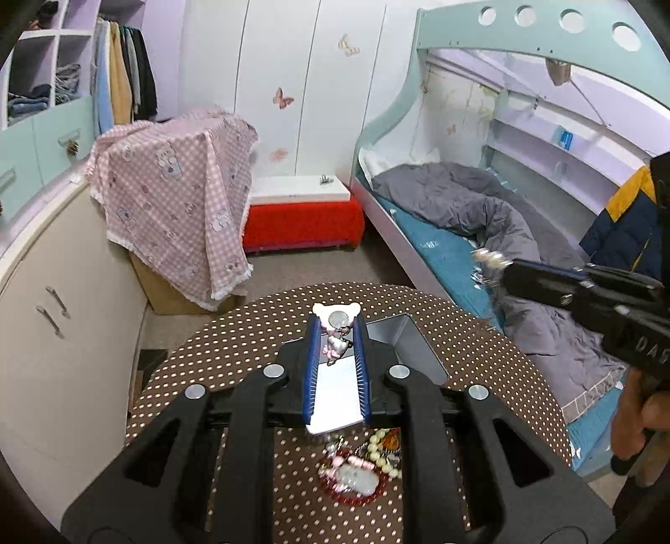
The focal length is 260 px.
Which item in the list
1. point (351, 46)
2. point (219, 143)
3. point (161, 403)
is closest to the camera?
point (161, 403)

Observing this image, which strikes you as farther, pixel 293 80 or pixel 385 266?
pixel 385 266

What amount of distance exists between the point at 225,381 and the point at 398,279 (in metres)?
1.327

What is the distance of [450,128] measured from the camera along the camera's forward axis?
1595 mm

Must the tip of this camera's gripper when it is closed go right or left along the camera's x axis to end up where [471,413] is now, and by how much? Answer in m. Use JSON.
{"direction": "right", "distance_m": 0.038}

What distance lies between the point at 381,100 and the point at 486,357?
1567mm

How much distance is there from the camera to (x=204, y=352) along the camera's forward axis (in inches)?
10.53

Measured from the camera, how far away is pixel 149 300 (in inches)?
38.45

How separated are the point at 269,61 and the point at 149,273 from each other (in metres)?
1.235

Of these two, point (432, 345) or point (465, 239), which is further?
point (465, 239)

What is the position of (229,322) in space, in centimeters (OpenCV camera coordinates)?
(-13.9, 8.3, 31.0)

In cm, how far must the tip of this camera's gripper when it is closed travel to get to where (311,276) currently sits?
130.2

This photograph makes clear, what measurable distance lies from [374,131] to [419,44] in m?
0.688

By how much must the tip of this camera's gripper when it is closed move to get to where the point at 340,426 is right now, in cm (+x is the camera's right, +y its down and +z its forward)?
(0.4, 9.7, 4.2)

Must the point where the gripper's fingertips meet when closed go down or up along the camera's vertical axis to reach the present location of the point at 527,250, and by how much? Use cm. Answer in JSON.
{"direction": "up", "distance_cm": 6.5}

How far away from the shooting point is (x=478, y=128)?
1.635 meters

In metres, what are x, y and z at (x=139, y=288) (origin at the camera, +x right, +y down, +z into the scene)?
(-0.898, 0.135, 0.926)

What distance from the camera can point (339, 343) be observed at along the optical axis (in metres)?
0.117

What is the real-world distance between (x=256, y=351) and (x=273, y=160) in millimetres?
1409

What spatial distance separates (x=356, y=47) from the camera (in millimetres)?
1132

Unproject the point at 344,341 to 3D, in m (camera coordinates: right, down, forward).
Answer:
(0.004, 0.039, 0.118)

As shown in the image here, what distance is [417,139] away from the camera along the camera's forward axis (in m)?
1.601

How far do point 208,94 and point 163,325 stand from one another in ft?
4.044

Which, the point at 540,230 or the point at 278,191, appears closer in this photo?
the point at 540,230

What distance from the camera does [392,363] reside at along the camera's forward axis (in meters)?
0.083

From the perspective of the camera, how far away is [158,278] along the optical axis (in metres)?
0.909

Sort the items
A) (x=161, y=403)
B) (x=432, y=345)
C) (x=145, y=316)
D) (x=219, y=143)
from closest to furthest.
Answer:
(x=161, y=403) → (x=432, y=345) → (x=219, y=143) → (x=145, y=316)
